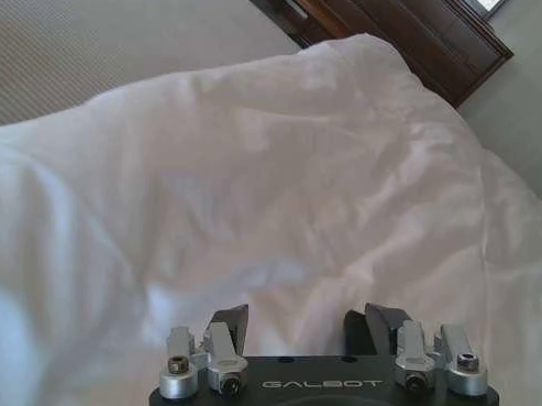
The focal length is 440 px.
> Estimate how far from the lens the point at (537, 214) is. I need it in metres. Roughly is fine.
Estimated at 1.17 m.
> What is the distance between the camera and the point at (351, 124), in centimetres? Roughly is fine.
Around 70 cm.
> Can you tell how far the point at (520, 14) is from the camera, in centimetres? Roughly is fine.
About 283 cm.
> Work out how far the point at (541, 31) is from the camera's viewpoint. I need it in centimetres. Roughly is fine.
282 cm, roughly.
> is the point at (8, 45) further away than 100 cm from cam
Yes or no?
no
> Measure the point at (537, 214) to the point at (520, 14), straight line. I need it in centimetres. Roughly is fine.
Around 228 cm, point to point.
